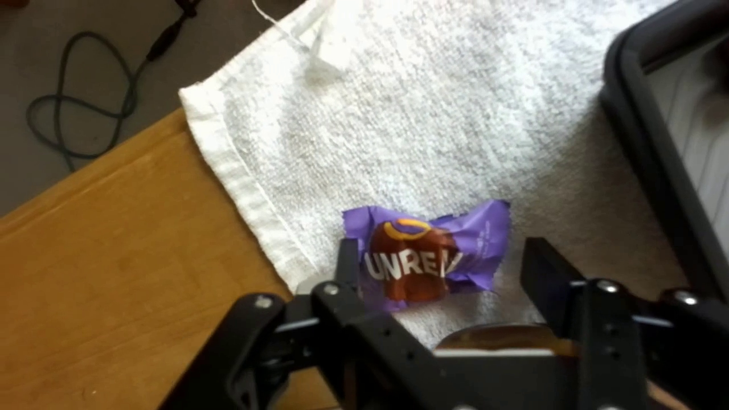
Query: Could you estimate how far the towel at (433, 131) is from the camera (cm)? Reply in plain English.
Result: It's about 17.0 centimeters away.
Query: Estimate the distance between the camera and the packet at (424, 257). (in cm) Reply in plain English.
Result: I'd say 15.1 centimeters.
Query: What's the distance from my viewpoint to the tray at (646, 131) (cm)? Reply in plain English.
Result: It's roughly 11.4 centimeters from the lens.
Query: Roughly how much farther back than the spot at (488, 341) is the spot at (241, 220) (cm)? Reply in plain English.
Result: The gap is 3.5 centimeters.
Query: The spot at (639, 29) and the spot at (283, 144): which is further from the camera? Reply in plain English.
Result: The farther one is the spot at (283, 144).
